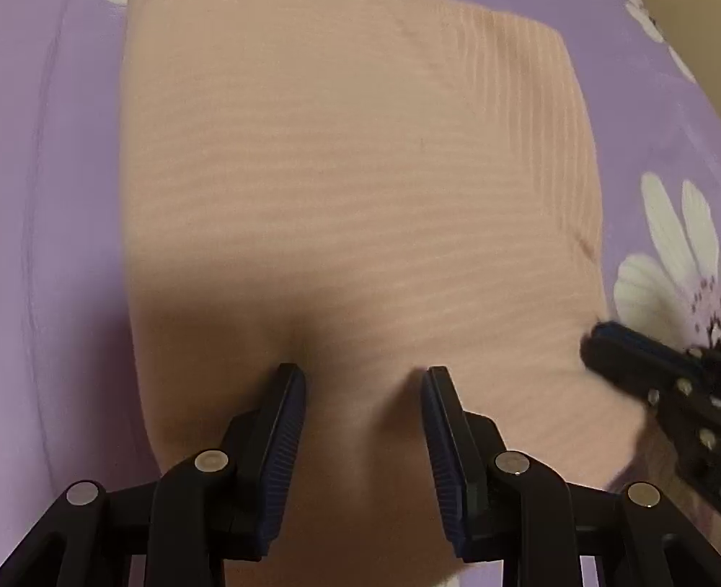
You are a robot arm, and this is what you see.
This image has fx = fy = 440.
* **camera distance the spot at (580, 9) minus the spot at (200, 316) (metres):** 0.231
* **farther object (the spot at (546, 216) | the spot at (130, 251)):** spot at (546, 216)
* **point-to-point distance the spot at (705, 359)–the spot at (546, 216) (metres):** 0.098
* **3D distance between the spot at (161, 180) and the spot at (200, 316) (metres):** 0.040
* **closer one (the spot at (705, 359), the spot at (158, 213)):** spot at (158, 213)
* **distance camera to the spot at (161, 180) (metres):** 0.113
